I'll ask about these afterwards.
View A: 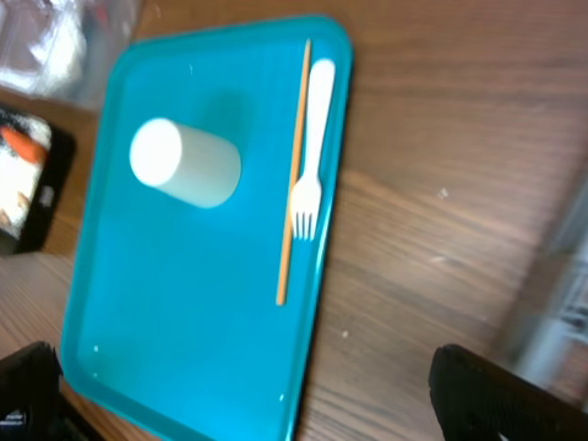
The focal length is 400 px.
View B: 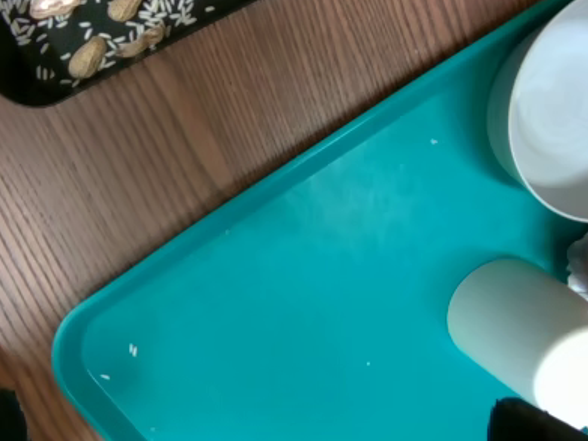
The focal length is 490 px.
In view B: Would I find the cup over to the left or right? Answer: right
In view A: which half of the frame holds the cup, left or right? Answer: left
